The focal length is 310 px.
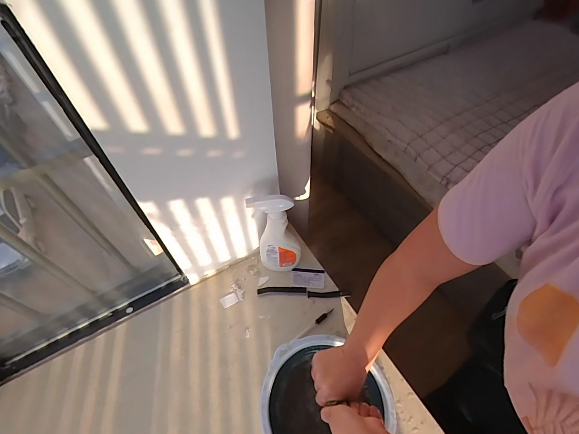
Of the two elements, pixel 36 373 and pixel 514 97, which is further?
pixel 514 97

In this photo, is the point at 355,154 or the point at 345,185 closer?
the point at 355,154

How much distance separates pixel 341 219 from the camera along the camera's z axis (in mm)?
1523

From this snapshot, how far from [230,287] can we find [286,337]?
18.4cm

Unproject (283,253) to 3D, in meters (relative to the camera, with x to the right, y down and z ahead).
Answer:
(-0.013, 0.087, 0.715)

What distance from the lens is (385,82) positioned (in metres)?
1.440

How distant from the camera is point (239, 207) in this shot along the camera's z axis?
2.136ft

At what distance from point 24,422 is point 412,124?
4.796 feet

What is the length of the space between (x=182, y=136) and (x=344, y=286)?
119.5cm

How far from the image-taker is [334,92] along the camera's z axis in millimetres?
1366

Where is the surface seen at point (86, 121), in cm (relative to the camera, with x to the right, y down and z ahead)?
(-25.2, -11.9, 38.0)

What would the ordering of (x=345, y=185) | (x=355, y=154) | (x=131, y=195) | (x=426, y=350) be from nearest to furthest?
(x=131, y=195) → (x=426, y=350) → (x=355, y=154) → (x=345, y=185)

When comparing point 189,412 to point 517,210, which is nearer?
point 517,210

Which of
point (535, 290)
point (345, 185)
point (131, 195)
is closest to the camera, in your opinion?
point (535, 290)

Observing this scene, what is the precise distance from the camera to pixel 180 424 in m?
0.601

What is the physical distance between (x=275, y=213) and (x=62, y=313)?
0.557 m

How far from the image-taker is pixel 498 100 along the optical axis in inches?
54.10

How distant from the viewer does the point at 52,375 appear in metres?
0.647

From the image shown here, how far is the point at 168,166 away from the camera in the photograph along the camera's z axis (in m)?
0.489

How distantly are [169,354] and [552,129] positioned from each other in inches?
29.28

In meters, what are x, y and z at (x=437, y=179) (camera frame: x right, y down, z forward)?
(0.545, -0.139, 1.121)

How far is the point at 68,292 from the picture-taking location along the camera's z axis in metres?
0.696

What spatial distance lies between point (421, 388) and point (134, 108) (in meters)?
1.213
